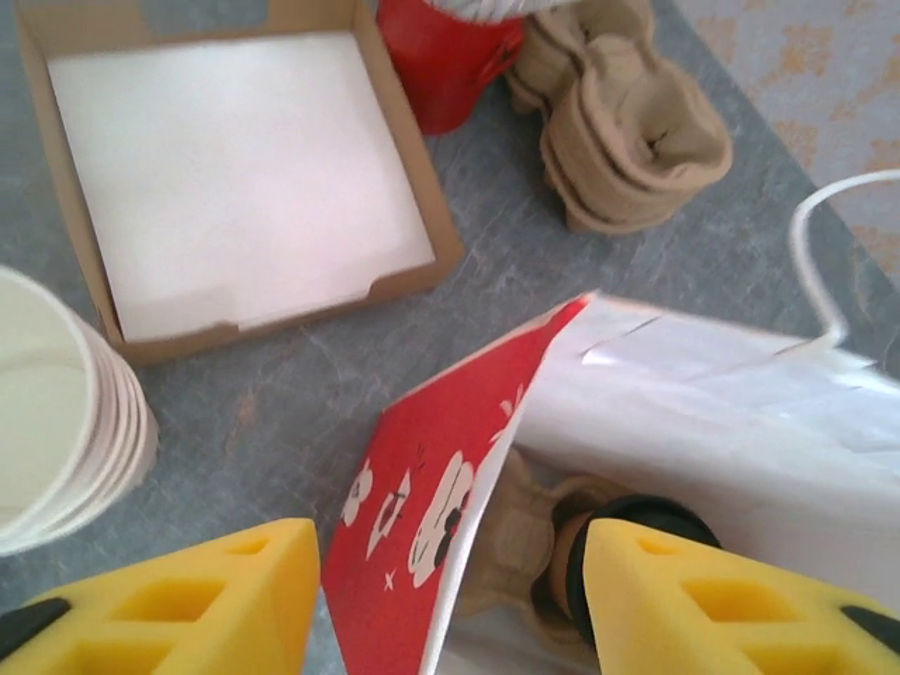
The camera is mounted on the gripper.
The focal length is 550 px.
To aim the arm at the box at column 61, row 28, jog it 0.233 m to the left and 0.096 m up.
The remaining forward travel before the fingers are even with the box at column 61, row 28 is 0.302 m.
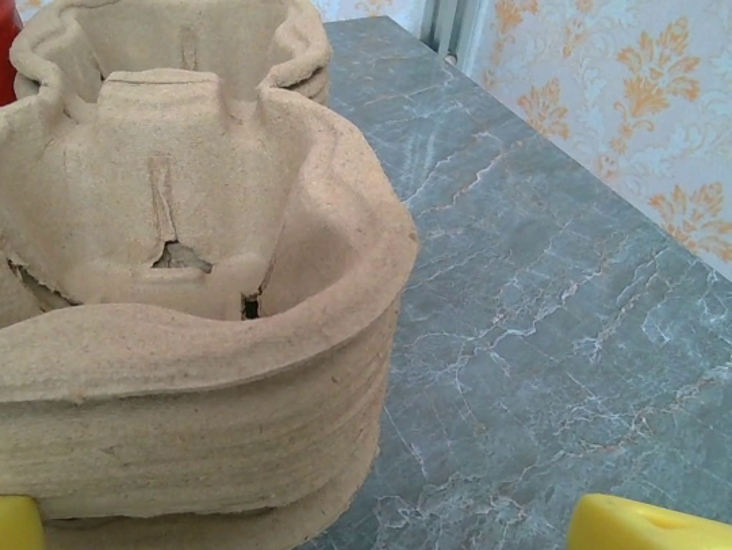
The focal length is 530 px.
To aim the arm at the brown pulp cup carrier at column 131, row 312, jog it 0.026 m to the left and 0.039 m up.
